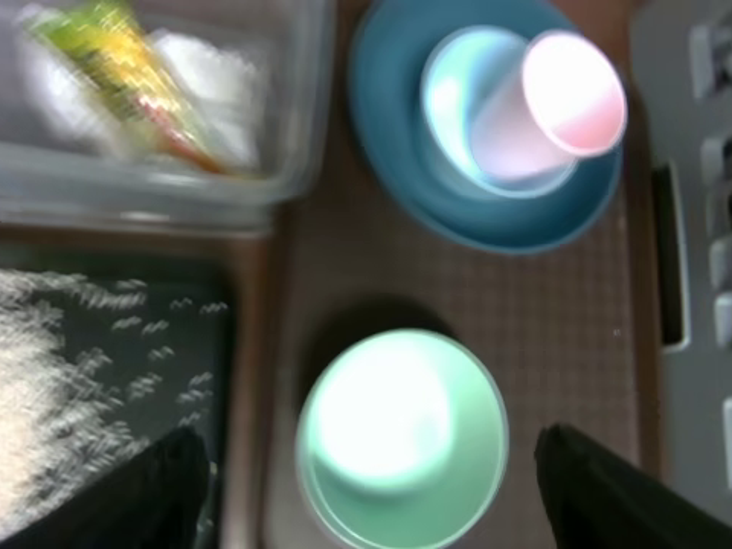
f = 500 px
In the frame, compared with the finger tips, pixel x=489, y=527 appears lower.
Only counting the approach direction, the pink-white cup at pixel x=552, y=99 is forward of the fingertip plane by 0.261 m.
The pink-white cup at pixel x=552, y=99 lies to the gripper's right.
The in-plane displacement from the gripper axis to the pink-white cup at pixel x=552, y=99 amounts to 0.118 m to the right and 0.034 m up.
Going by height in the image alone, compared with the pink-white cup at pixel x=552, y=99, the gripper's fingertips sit lower.
